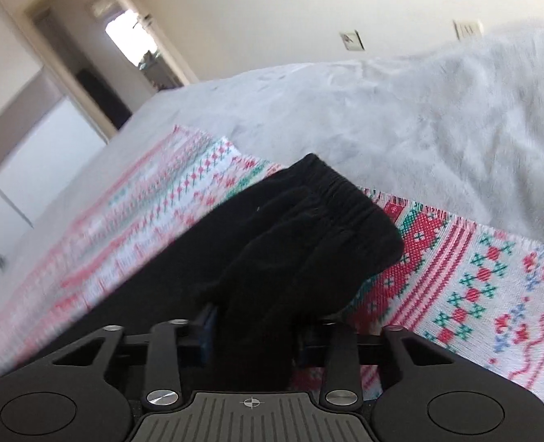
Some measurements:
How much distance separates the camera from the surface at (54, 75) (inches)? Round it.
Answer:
57
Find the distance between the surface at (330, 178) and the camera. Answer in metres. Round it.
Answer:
0.14
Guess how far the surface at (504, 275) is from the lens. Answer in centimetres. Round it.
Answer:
11
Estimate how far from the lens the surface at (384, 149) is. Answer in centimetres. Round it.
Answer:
21
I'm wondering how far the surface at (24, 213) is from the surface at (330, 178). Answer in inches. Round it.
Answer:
93
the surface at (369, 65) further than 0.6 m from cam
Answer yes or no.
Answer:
no
